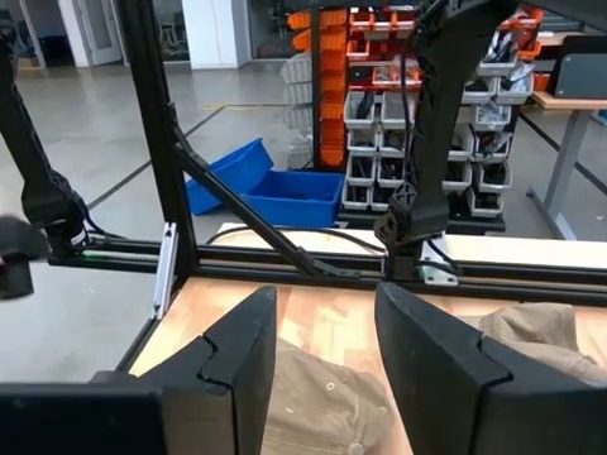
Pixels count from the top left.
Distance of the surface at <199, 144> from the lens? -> About 384.3 cm.
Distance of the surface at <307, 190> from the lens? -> About 268.2 cm.
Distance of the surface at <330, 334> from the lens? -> About 60.2 cm.
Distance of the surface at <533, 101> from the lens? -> About 222.9 cm.
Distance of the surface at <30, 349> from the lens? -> About 170.3 cm.
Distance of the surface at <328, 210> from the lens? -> About 231.5 cm.
